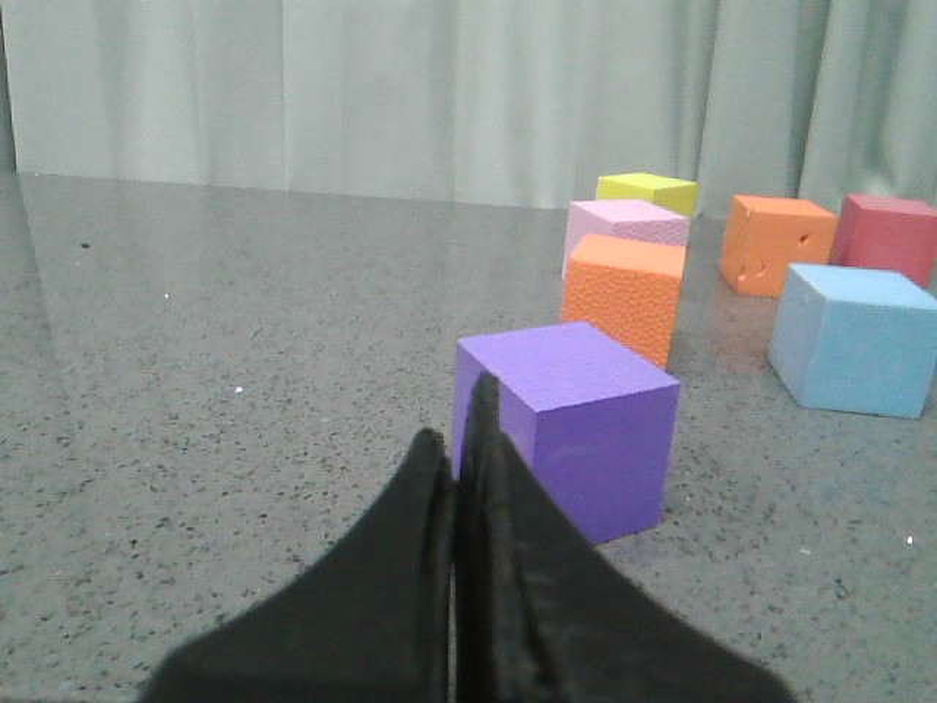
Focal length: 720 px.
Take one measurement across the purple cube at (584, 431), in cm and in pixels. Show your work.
Actual size ≈ 8.5 cm
Edge pixels: (454, 414), (670, 443)
Size in pixels = sqrt((670 - 454)^2 + (443 - 414)^2) = 218 px
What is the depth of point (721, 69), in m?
0.708
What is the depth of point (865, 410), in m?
0.364
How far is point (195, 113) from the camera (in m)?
0.750
